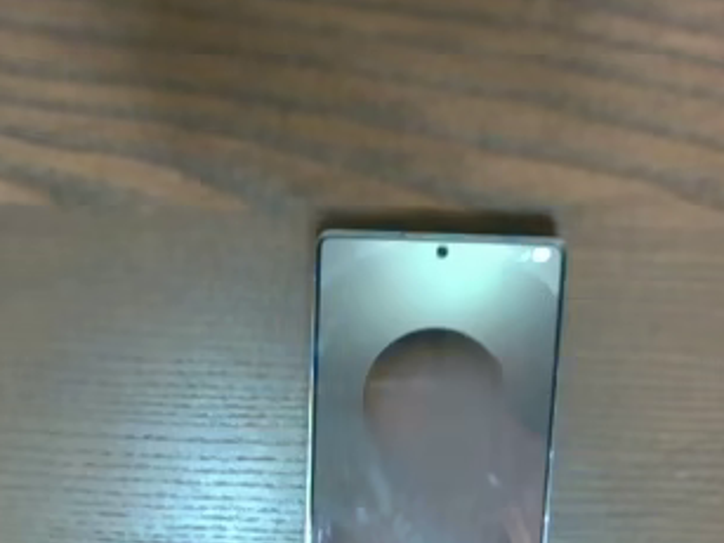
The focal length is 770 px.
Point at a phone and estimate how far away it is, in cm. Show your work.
Position in the image: (437, 303)
Edge pixels: (311, 473), (549, 483)
Size in pixels = √((549 - 311)² + (483 - 473)²) = 238 px
Real size ≈ 7.6 cm
Distance from the camera = focal length · real size / size in pixels = 770 · 7.6 / 238 = 24.6 cm
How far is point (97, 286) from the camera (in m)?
0.234
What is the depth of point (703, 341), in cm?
25.1
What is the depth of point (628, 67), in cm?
23.6
